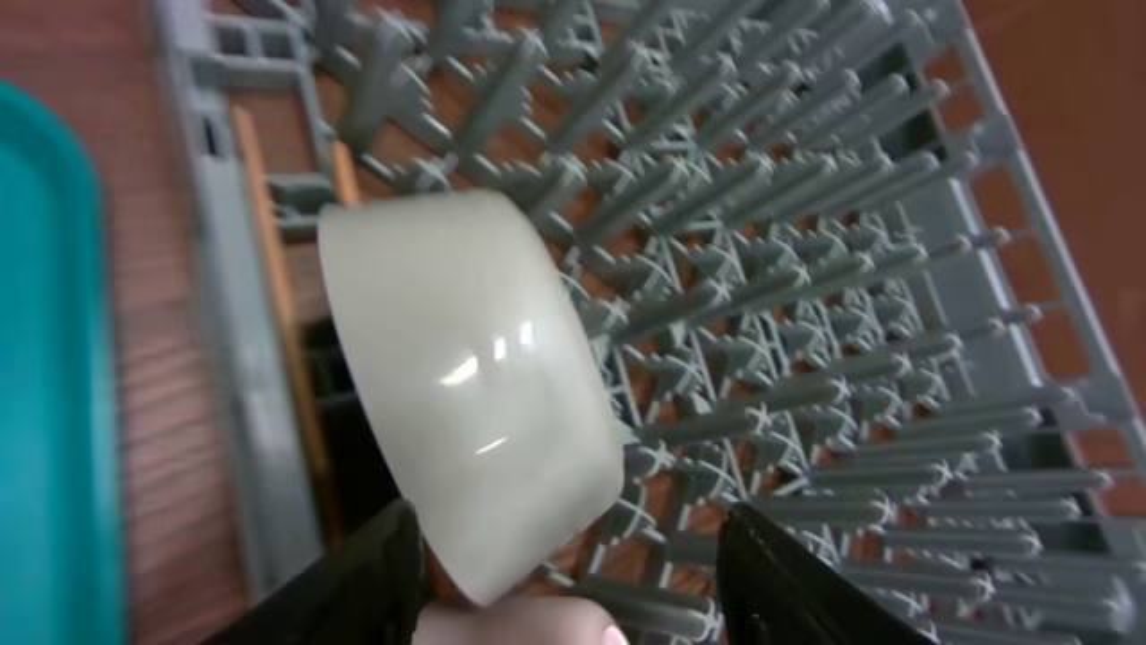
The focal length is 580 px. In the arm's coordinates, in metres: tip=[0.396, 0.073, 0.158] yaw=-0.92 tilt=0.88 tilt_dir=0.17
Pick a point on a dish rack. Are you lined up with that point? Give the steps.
Dish rack: pixel (856, 330)
Where the gripper would land if it went straight down: (373, 520)
Offset right in the image ≈ 0.278 m
Offset up in the image ≈ 0.113 m
Image right, in the arm's axes = (cos(yaw), sin(yaw)) = (cos(-0.92), sin(-0.92)) = (0.606, -0.796)
Image up, in the arm's axes = (-sin(yaw), cos(yaw)) = (0.796, 0.606)
Move = offset right × image right + offset up × image up = 0.278 × (0.606, -0.796) + 0.113 × (0.796, 0.606) = (0.258, -0.153) m
New position = tip + move = (0.396, 0.073) + (0.258, -0.153) = (0.654, -0.080) m
Distance to move = √(0.258² + (-0.153)²) = 0.300 m
Lined up (within 0.02 m)? 0.300 ≥ 0.02, so no
